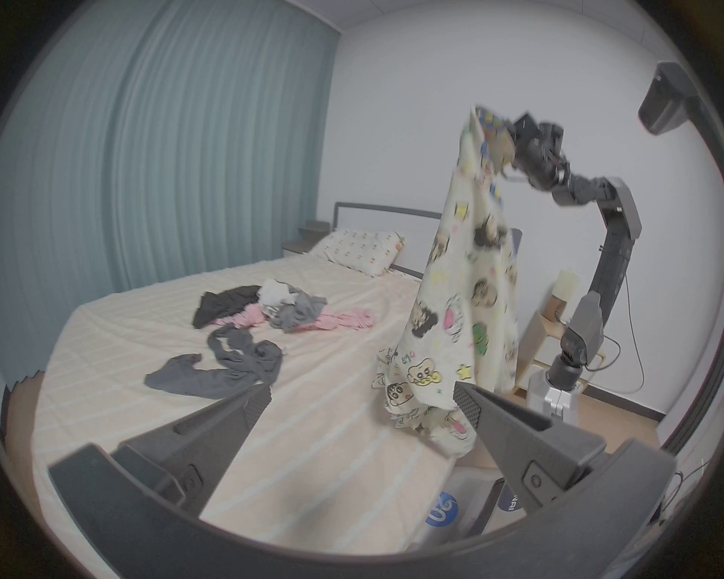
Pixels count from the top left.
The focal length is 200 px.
Input: quick q: the point at (220, 286) farther from cam than the point at (211, 184)?
1. No 2. Yes
Output: 1
Input: quick q: the point at (405, 461) farther from cam than the point at (182, 258)?
1. No 2. Yes
Output: 1
Input: quick q: the point at (389, 167) farther from cam than the point at (312, 241)?
1. No 2. Yes
Output: 1
Input: I'd like to know the distance between the point at (182, 258) and the point at (332, 124).
1. 2708 mm 2. 1731 mm
Output: 2
Input: Tell me how far into the scene the point at (332, 124) sits, measured from the camera.
1. 1514 mm 2. 884 mm 3. 516 mm 4. 301 mm
Output: 1
Input: How much distance lies between the point at (220, 286) and the point at (389, 167), point to point?
1. 1378 mm 2. 938 mm 3. 639 mm 4. 2024 mm
Output: 1
Input: Give the 3D distance separating the point at (312, 241) and the point at (211, 184).
1. 1020 mm 2. 4723 mm 3. 2195 mm
Output: 1
